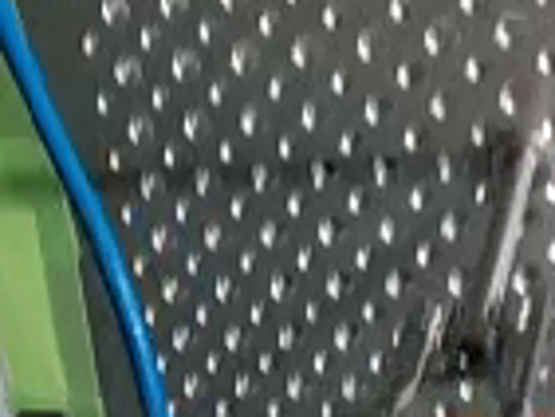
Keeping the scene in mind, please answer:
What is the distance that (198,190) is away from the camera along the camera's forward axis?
1.298ft

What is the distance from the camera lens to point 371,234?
38.6 centimetres

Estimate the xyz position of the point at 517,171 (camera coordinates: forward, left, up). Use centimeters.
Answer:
(34.9, -6.8, 1.0)

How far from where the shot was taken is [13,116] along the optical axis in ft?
1.32

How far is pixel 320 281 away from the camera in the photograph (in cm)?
39.7

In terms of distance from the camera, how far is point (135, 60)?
0.38m

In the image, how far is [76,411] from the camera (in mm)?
446

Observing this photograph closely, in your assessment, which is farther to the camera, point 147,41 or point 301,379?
point 301,379

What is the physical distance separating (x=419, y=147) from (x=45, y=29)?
0.412 ft

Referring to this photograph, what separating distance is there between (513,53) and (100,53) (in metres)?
0.13

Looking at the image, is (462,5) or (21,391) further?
(21,391)

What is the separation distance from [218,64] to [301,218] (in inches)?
2.21

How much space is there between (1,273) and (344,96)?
0.483 feet

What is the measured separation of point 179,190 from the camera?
397 millimetres

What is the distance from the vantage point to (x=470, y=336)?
0.26 m

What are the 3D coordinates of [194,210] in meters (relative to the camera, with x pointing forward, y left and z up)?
(0.399, 0.028, -0.001)

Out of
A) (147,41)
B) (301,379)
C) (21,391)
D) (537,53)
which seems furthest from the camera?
(21,391)
